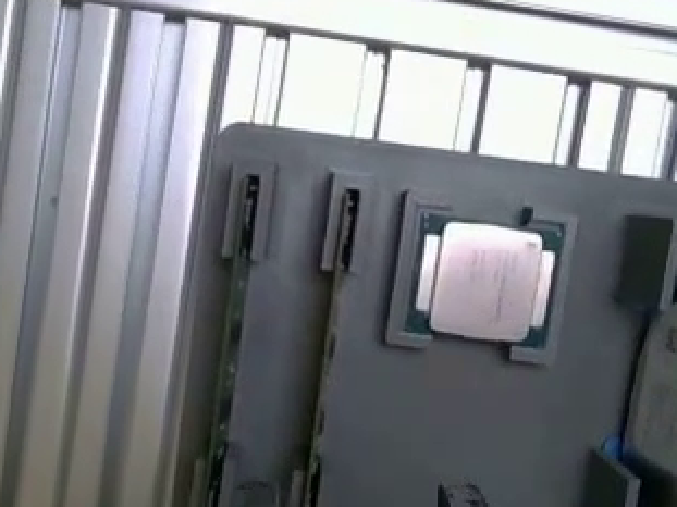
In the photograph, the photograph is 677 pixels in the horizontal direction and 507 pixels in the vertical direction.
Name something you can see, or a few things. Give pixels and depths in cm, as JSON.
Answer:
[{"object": "grey holder", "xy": [508, 447], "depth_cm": 34.1}, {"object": "processor chip", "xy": [486, 286], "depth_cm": 32.3}, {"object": "ram", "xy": [329, 360], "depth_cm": 32.9}]

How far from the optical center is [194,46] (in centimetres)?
33.0

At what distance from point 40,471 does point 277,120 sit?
168mm

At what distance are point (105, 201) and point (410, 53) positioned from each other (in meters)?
0.132

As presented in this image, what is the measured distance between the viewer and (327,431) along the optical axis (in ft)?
1.099

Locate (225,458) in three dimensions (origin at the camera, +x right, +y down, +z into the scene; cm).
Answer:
(-4.3, 7.7, 32.0)

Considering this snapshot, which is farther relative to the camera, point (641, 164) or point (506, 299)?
point (641, 164)

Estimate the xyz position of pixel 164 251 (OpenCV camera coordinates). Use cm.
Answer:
(-6.8, -0.1, 33.3)

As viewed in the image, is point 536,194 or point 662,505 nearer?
point 662,505

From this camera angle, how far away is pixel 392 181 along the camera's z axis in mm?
331

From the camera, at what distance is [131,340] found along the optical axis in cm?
33.5

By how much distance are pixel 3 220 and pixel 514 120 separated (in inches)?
8.02

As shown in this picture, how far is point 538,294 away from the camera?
0.326 metres

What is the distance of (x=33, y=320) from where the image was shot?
331 mm

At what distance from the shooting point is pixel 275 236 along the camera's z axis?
0.329 metres

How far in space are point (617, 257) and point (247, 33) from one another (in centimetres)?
16.8

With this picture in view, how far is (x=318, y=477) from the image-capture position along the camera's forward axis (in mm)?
322
